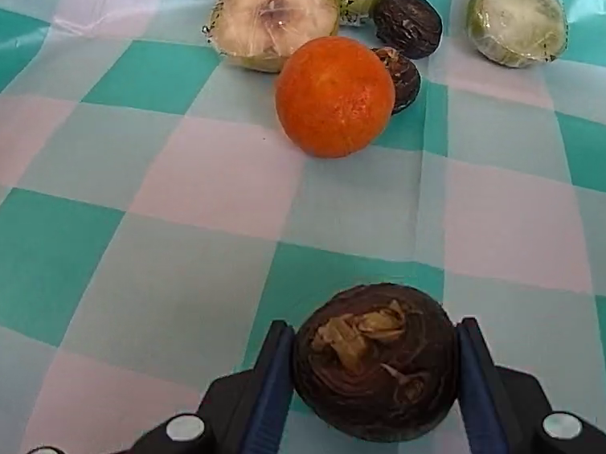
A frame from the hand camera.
Question: Looking at the dark fruit at (376, 357), how wide is it?
Answer: 3.7 cm

Question: Please compute the straight-line distance between the orange at (336, 92) and the dark fruit at (376, 357).
Answer: 9.7 cm

Question: Set the gripper width for the orange at (336, 92): how wide is it?
Answer: 4.3 cm

Question: what is distance of the orange at (336, 92) to the camera
Answer: 16.7 cm

